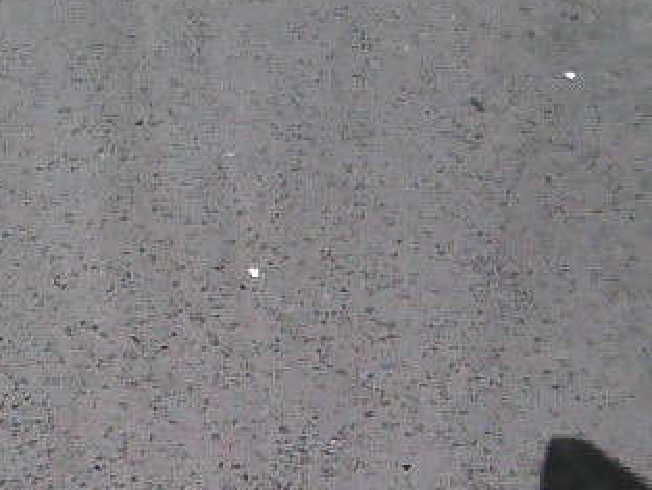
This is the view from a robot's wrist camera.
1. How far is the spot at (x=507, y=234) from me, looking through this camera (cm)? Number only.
44.4
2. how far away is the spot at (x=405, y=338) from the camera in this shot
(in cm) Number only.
40.0
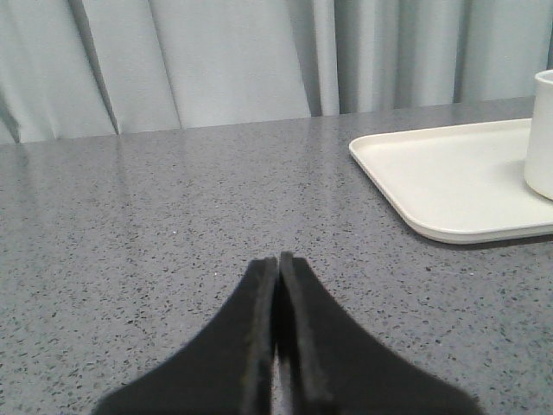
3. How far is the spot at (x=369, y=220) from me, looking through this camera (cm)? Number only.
31.9
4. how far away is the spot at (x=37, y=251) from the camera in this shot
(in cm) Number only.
31.4
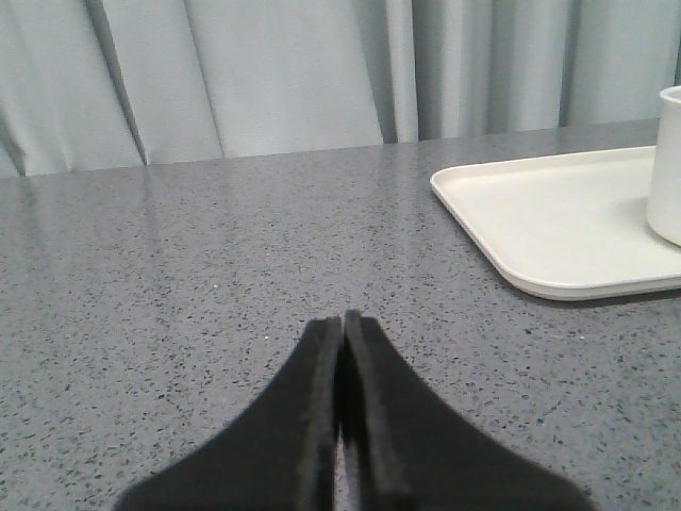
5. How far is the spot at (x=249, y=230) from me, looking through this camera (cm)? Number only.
40.5
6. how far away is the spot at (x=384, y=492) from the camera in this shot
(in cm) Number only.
5.9
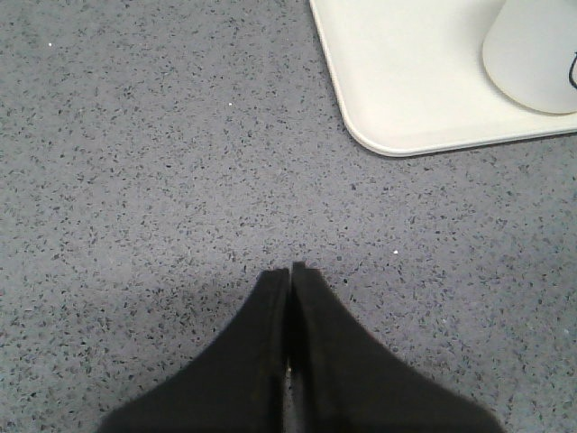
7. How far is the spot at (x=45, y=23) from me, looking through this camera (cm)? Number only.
31.8
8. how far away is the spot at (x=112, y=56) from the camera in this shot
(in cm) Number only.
30.9
